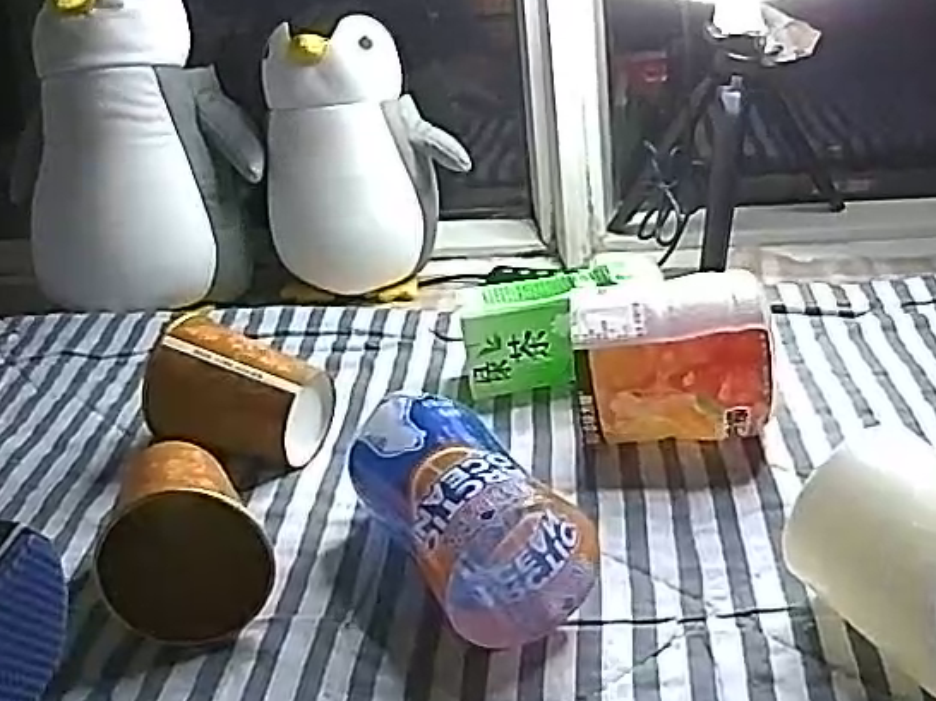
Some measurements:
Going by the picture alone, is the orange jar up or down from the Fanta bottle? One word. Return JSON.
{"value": "up"}
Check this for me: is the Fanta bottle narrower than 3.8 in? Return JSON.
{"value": true}
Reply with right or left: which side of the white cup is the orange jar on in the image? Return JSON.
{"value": "left"}
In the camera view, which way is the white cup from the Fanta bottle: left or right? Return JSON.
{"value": "right"}
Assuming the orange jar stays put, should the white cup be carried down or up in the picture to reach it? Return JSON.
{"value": "up"}
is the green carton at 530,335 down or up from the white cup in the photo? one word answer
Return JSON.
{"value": "up"}
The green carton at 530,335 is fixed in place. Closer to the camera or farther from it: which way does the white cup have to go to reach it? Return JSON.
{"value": "farther"}
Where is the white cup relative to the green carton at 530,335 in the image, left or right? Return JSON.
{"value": "right"}
